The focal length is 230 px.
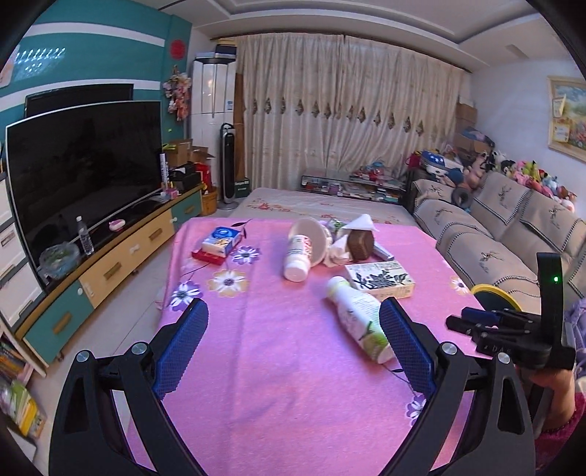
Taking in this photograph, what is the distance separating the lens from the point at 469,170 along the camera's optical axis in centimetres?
182.9

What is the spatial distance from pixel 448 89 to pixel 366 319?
3.271m

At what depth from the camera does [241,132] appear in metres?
2.589

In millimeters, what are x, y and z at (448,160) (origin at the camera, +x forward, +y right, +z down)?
(1905, 1718, -886)

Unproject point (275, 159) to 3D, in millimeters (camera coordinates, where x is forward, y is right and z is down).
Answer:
(2800, -195, -1059)

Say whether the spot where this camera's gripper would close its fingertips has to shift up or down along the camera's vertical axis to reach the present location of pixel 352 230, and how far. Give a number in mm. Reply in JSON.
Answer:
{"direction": "up", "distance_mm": 56}

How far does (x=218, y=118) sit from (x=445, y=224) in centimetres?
249.1

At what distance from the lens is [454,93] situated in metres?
1.874

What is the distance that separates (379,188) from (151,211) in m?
2.388

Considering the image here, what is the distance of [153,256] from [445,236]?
2.252 m

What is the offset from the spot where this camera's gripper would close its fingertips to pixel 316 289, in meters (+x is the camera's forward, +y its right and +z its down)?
(0.241, 0.043, 0.046)

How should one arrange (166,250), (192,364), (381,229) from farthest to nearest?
(166,250) → (381,229) → (192,364)

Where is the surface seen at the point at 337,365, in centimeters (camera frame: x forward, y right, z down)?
(24.8, 5.9, 15.6)

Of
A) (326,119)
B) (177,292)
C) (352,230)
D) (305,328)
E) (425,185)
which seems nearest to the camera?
(305,328)

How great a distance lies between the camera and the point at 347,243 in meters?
0.419

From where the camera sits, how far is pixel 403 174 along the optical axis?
8.494 ft

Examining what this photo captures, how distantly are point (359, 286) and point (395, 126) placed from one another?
2.785 metres

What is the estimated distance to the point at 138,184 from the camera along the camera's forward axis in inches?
59.46

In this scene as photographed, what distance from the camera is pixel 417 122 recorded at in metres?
2.239

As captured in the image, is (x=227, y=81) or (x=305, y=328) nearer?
(x=305, y=328)

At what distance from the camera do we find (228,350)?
0.257 m

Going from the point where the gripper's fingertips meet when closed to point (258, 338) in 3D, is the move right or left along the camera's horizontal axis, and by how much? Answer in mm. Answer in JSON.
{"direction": "left", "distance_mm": 44}

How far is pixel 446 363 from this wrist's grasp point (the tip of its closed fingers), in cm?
9.2

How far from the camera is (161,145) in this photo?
1.652m

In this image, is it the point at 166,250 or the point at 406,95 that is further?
the point at 406,95

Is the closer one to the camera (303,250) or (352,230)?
(303,250)

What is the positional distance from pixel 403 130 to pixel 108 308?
133.75 inches
